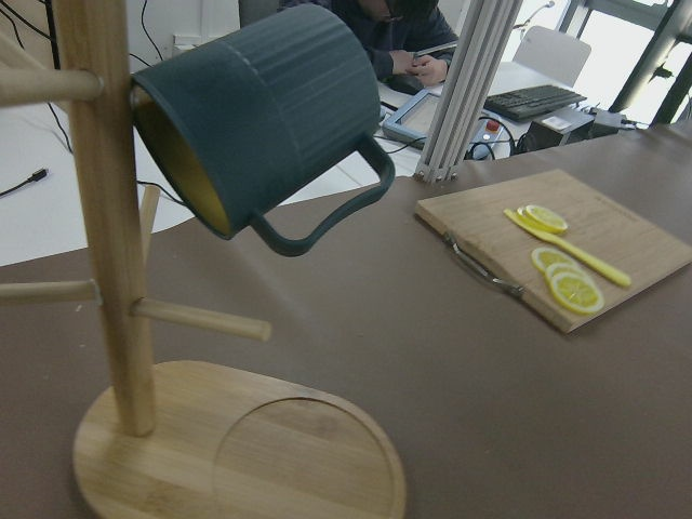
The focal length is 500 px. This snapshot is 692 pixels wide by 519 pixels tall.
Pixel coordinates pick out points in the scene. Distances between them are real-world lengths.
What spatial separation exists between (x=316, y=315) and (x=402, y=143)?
2.270ft

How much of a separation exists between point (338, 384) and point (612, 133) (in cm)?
119.4

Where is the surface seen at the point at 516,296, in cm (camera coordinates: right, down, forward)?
(18.5, 3.7, 54.9)

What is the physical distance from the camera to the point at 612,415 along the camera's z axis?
0.441m

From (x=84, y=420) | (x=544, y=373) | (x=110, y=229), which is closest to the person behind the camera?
(x=110, y=229)

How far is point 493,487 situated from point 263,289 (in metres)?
0.259

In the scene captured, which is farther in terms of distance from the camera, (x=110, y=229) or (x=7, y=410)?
(x=7, y=410)

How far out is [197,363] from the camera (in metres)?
0.389

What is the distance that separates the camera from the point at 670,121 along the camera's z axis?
1264 millimetres

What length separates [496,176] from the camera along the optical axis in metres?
0.775

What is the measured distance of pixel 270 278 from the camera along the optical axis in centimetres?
49.5

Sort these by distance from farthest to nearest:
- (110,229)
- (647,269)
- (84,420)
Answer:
1. (647,269)
2. (84,420)
3. (110,229)

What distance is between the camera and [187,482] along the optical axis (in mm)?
317

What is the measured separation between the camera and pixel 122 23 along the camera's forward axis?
184 millimetres

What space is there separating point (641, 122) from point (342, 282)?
4.193ft

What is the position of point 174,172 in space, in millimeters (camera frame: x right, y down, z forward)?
(-87, -45, 253)

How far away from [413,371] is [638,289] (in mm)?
324

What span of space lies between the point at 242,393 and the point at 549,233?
0.440 meters

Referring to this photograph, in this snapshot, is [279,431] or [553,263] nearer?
[279,431]

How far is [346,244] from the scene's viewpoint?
56.4 cm

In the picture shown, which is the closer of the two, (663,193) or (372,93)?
(372,93)

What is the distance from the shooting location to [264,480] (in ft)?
1.076

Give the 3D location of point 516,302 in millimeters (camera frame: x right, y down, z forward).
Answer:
(183, 43, 543)
